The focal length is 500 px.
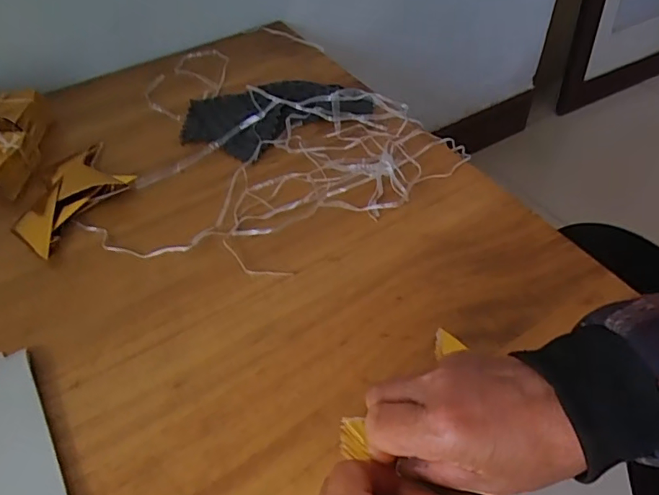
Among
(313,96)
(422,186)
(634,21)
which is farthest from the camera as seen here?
(634,21)

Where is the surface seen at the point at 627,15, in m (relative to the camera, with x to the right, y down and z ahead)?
(0.747, -0.581, 1.252)

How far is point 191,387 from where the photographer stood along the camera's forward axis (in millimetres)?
367

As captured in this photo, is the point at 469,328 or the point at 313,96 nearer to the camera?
the point at 469,328

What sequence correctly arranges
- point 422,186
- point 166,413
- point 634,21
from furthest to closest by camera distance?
point 634,21 > point 422,186 > point 166,413

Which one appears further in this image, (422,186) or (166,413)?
(422,186)

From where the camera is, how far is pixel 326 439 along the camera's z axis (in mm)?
335

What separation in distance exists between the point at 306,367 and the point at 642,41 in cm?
143.5

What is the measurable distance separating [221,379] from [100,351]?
4.03 inches

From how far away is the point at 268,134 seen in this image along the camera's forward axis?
0.535 m

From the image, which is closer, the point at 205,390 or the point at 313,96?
the point at 205,390

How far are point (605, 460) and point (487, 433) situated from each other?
5.7 cm

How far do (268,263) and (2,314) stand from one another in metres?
0.221

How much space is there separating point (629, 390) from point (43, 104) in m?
0.625

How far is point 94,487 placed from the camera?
1.059ft

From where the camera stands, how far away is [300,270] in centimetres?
43.0

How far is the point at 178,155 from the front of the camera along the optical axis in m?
0.557

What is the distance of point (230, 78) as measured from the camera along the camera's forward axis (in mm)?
632

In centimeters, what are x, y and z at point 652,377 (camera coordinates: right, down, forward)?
(14.8, 6.0, 23.0)

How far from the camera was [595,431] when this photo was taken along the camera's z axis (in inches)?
9.29

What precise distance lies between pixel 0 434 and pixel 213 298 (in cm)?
17.3

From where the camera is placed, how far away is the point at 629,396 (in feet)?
0.764

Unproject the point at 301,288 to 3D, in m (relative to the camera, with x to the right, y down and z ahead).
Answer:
(-0.024, 0.035, 0.418)
